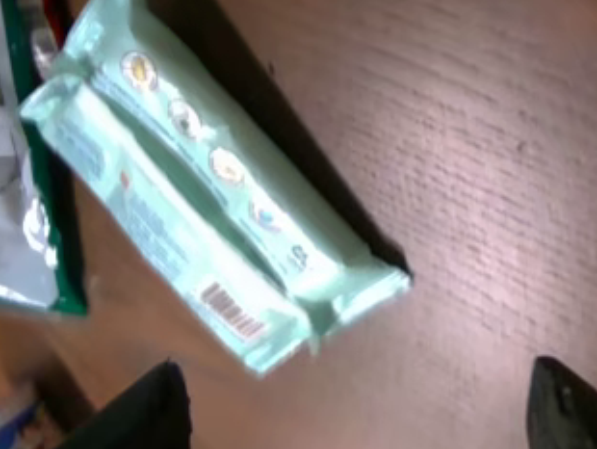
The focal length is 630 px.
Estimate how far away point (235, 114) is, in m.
0.189
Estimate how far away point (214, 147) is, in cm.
18.7
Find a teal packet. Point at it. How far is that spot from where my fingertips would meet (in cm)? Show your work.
Where the fingertips would meet: at (345, 415), depth ≈ 9.5 cm
Teal packet: at (226, 218), depth ≈ 20.1 cm
Forward = object depth − fingertip depth = 20.1 − 9.5 = 10.6 cm
Right of the fingertips ≈ -3.9 cm
Down from the fingertips ≈ -2.4 cm
Total distance = √(forward² + right² + down²) = √(10.6² + (-3.9)² + (-2.4)²) = 11.5 cm
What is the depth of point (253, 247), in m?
0.200
